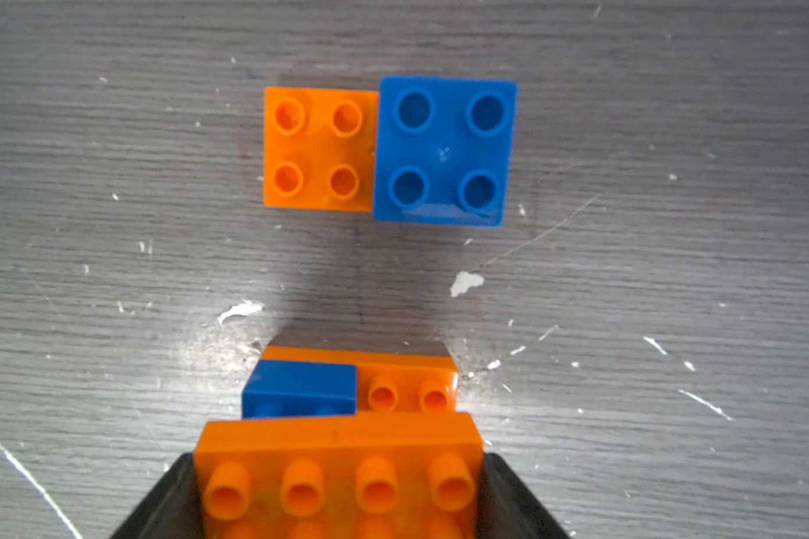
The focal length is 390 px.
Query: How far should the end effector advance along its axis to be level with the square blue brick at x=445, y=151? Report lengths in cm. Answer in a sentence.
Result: Depth-wise, along the approach, the square blue brick at x=445, y=151 lies in front of the fingers by 2.8 centimeters.
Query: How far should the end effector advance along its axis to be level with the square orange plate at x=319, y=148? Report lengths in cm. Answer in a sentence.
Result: Depth-wise, along the approach, the square orange plate at x=319, y=148 lies in front of the fingers by 4.8 centimeters.
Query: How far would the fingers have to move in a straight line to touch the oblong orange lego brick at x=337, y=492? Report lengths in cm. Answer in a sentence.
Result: The oblong orange lego brick at x=337, y=492 lies roughly 1.3 centimeters from the fingertips.
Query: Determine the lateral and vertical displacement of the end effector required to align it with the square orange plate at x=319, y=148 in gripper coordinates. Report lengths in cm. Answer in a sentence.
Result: The gripper should go 1.0 centimeters to the left and 6.2 centimeters up.
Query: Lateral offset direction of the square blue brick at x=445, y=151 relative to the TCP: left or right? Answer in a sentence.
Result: Relative to my fingers, the square blue brick at x=445, y=151 is on my right.
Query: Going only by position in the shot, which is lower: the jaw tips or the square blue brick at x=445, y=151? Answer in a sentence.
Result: The jaw tips are lower in the shot.
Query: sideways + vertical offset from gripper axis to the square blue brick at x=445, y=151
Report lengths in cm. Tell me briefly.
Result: Go 2.1 centimeters to the right and 6.6 centimeters up.
